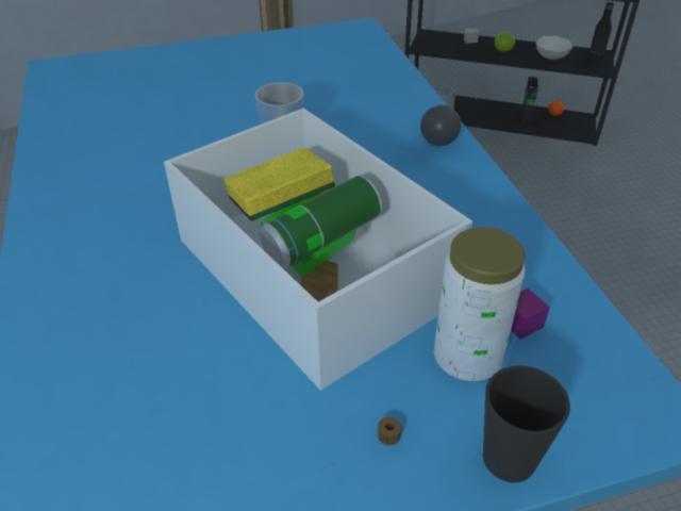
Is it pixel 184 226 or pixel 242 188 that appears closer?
pixel 242 188

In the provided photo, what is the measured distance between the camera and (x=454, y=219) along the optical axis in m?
0.69

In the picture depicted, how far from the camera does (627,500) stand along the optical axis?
1578 mm

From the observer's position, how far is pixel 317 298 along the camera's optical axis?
29.76 inches

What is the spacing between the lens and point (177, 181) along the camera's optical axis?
75.7cm

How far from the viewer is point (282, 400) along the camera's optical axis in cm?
66.0

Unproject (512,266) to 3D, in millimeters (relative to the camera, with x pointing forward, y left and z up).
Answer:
(580, -151, -10)

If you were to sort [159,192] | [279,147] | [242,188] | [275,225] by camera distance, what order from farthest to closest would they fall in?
[159,192], [279,147], [242,188], [275,225]

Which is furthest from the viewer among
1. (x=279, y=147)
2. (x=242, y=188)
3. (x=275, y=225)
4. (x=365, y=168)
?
(x=279, y=147)

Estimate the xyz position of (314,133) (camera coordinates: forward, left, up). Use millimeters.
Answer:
(852, 34, 158)

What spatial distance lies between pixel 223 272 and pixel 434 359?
0.26 m

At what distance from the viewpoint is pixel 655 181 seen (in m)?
2.55

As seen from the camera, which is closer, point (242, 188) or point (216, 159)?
point (242, 188)

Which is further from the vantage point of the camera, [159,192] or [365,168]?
[159,192]

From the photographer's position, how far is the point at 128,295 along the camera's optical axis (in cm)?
77.3

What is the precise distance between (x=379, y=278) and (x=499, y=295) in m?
0.11

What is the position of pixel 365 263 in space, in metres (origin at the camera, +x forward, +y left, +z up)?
(0.807, -0.031, -0.010)

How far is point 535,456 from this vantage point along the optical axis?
55.4 cm

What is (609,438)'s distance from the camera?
2.052 ft

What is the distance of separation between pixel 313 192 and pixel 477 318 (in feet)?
0.81

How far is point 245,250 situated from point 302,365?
13.2cm

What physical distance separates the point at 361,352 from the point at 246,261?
0.15 m

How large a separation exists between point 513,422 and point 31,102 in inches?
37.31
